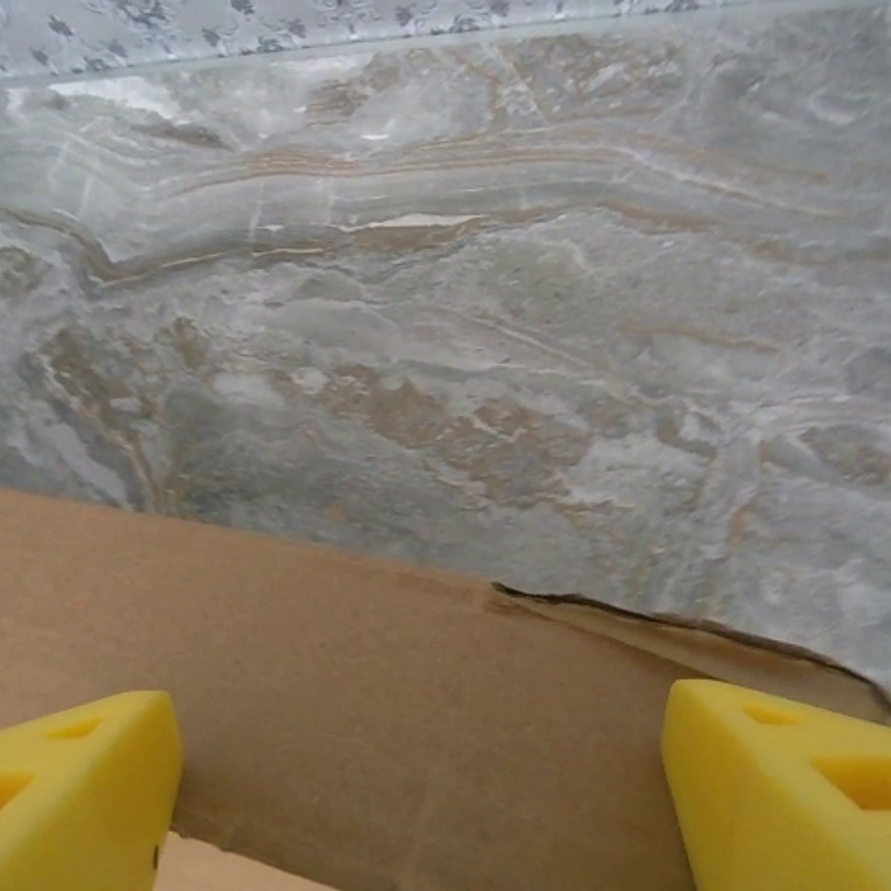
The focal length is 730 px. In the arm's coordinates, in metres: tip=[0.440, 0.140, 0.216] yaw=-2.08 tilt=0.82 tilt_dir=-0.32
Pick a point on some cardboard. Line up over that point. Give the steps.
Cardboard: pixel (400, 724)
Spot straight below the gripper: (435, 720)
Offset right in the image ≈ -0.004 m
Offset up in the image ≈ 0.000 m
Image right, in the arm's axes = (cos(yaw), sin(yaw)) = (cos(-2.08), sin(-2.08)) = (-0.487, -0.873)
Image up, in the arm's axes = (-sin(yaw), cos(yaw)) = (0.873, -0.487)
Move = offset right · image right + offset up · image up = -0.004 · (-0.487, -0.873) + 0.000 · (0.873, -0.487) = (0.002, 0.003) m
New position = tip + move = (0.440, 0.140) + (0.002, 0.003) = (0.442, 0.143) m
Distance to move = √(0.002² + 0.003²) = 0.004 m
Lined up to begin with (within 0.02 m)? 0.004 < 0.02, so yes
